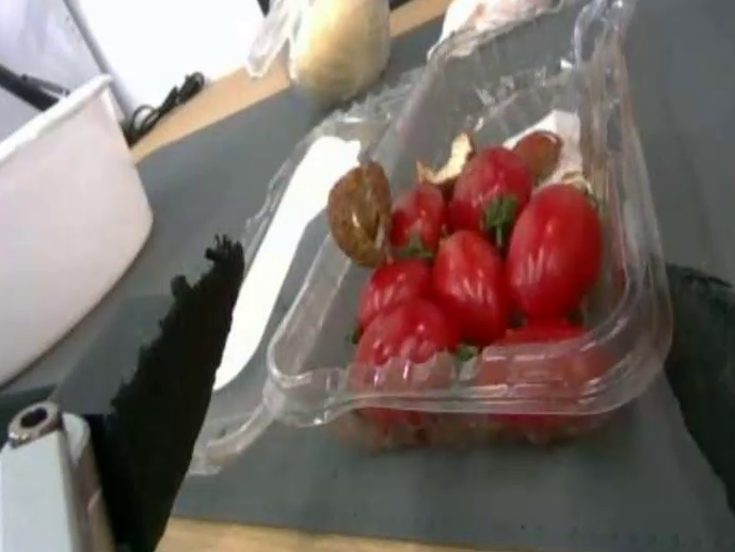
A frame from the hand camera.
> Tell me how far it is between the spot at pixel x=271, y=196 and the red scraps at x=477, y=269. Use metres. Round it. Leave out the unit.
0.22
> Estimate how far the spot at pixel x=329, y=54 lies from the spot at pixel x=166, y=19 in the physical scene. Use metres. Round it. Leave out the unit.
0.66
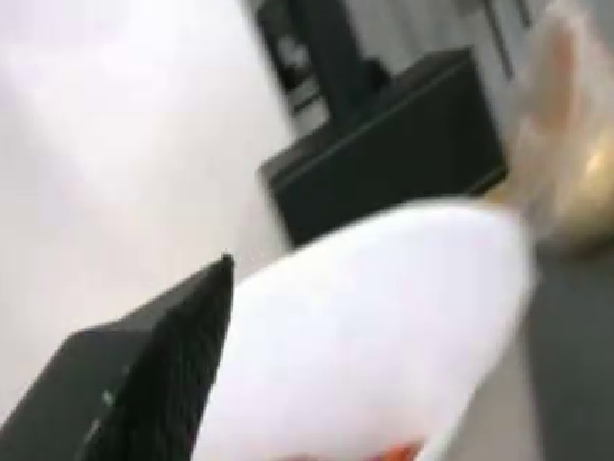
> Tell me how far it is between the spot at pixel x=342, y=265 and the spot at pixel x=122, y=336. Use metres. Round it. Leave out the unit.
0.22
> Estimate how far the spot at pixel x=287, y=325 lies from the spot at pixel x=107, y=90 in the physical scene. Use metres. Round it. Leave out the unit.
0.46
